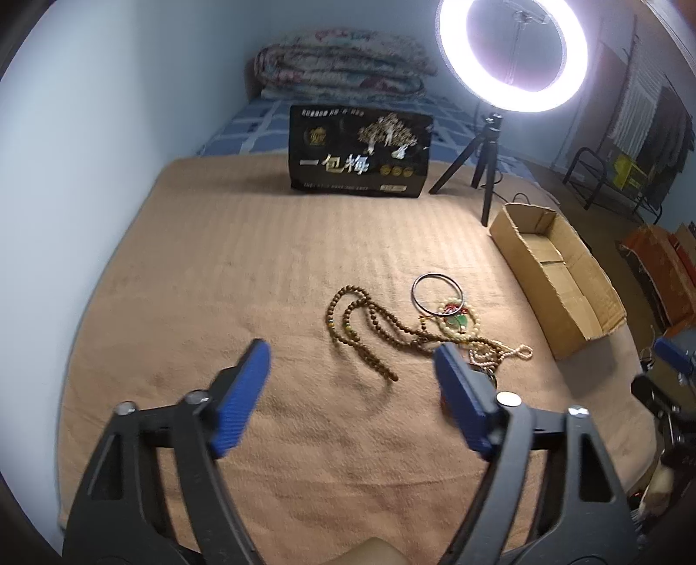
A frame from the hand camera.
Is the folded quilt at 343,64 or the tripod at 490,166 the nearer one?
the tripod
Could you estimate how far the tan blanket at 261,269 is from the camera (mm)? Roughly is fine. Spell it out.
three hundred thirty-one millimetres
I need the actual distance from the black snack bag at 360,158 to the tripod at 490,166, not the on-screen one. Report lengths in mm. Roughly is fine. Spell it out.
two hundred thirty-two millimetres
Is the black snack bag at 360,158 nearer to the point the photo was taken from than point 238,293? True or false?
false
